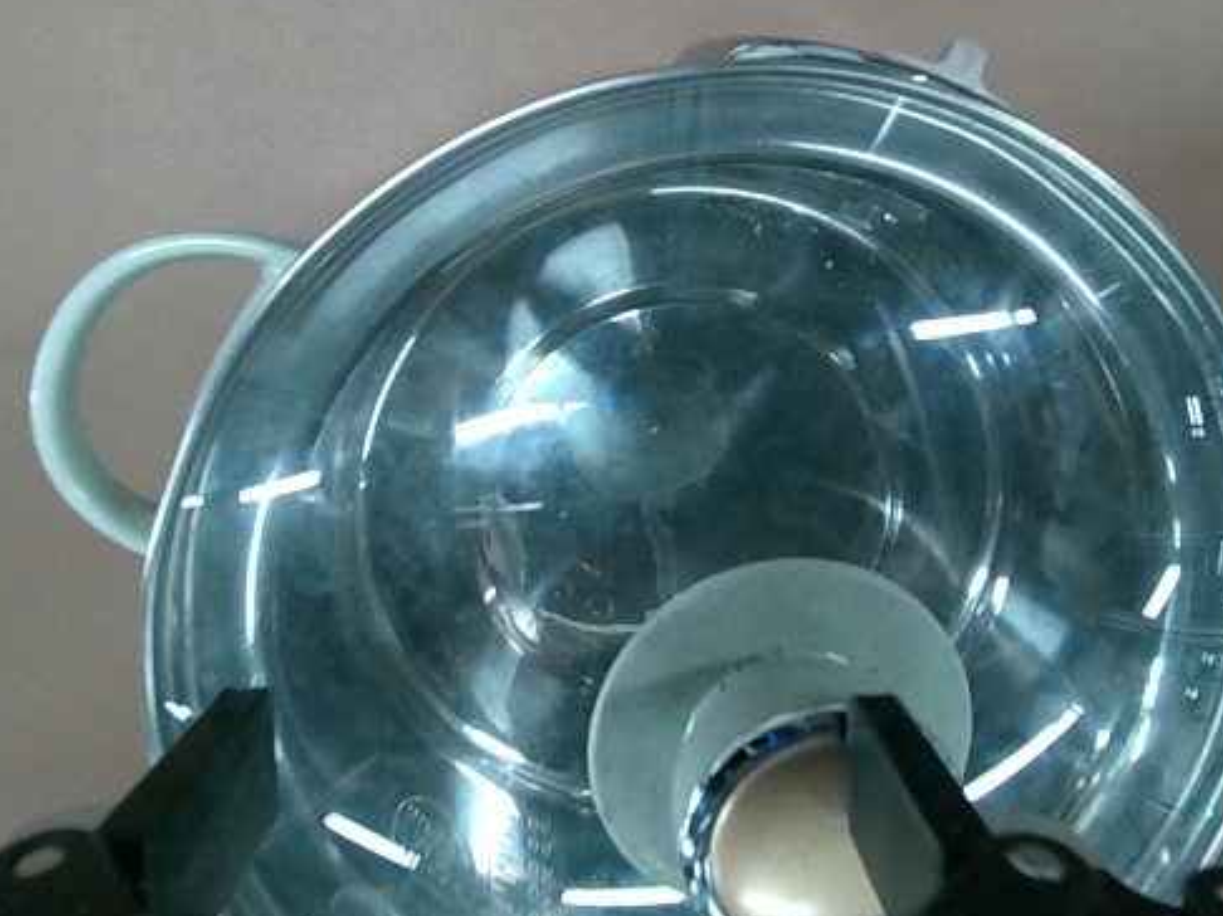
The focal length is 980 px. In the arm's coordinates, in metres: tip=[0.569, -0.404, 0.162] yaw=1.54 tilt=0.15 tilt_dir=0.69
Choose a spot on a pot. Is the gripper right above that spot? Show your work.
Pot: at (763, 305)
Going straight down, the gripper lands at: (548, 475)
Gap right in the picture ~ 0.065 m
Gap up in the picture ~ 0.046 m
Picture right, in the arm's axes = (cos(yaw), sin(yaw)) = (cos(1.54), sin(1.54)) = (0.031, 1.000)
Picture up, in the arm's axes = (-sin(yaw), cos(yaw)) = (-1.000, 0.031)
Move = gap right * picture right + gap up * picture up = 0.065 * (0.031, 1.000) + 0.046 * (-1.000, 0.031) = (-0.044, 0.066) m
New position = tip + move = (0.569, -0.404) + (-0.044, 0.066) = (0.525, -0.338) m
Distance to move = sqrt((-0.044)**2 + 0.066**2) = 0.079 m
Lined up (within 0.02 m)? 0.079 >= 0.02, so no
